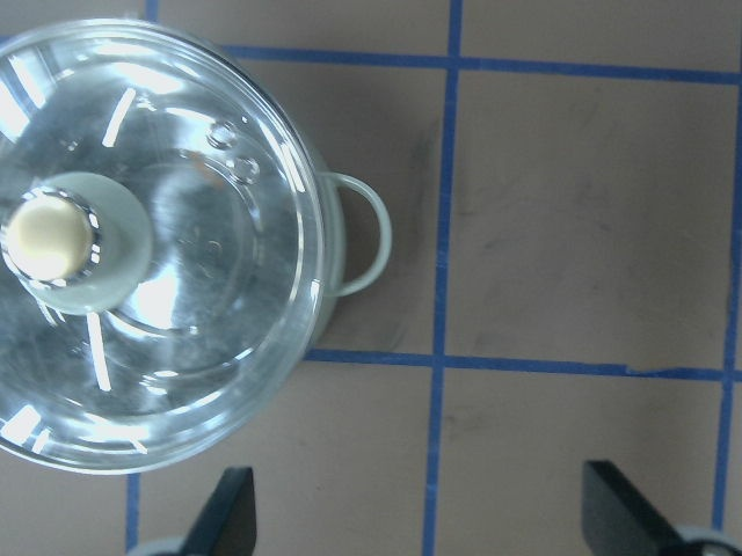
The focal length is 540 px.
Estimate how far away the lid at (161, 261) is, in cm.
29.9
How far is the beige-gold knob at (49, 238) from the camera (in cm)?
24.4
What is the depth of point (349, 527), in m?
0.439
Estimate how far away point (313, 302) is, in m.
0.306
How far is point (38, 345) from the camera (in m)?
0.320
